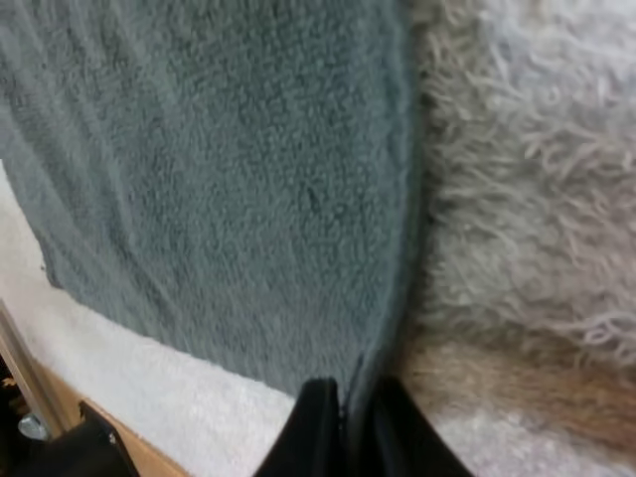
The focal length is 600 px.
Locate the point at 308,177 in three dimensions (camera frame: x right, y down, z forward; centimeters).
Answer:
(-0.3, -1.4, 12.0)

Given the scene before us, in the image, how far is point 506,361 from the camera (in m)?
0.111

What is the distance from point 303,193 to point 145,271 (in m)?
0.104

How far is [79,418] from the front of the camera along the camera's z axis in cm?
47.0

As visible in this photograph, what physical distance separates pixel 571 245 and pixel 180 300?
141 mm

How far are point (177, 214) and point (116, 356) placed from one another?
0.171 metres

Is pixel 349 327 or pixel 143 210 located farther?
pixel 143 210

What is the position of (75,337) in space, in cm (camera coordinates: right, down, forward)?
(-15.1, 5.4, 36.7)

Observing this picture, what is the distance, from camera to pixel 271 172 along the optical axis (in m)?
0.129

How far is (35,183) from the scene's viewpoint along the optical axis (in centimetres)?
24.9

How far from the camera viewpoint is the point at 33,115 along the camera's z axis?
21.7cm

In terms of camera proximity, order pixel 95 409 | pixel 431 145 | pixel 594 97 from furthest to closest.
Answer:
pixel 95 409
pixel 431 145
pixel 594 97

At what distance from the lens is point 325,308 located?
13.7 centimetres

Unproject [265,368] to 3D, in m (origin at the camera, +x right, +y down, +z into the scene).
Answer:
(-0.018, 0.036, 0.179)

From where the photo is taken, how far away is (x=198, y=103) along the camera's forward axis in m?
0.136

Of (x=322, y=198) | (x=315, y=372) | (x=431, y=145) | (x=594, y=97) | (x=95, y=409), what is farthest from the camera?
(x=95, y=409)

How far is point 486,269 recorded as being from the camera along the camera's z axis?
0.104 metres

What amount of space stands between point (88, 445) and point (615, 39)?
430mm

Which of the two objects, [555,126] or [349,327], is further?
[349,327]

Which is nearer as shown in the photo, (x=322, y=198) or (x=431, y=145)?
(x=431, y=145)

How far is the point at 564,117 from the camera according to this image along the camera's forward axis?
0.263ft

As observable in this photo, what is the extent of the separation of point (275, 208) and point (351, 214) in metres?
0.024

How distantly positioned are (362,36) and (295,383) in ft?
0.336
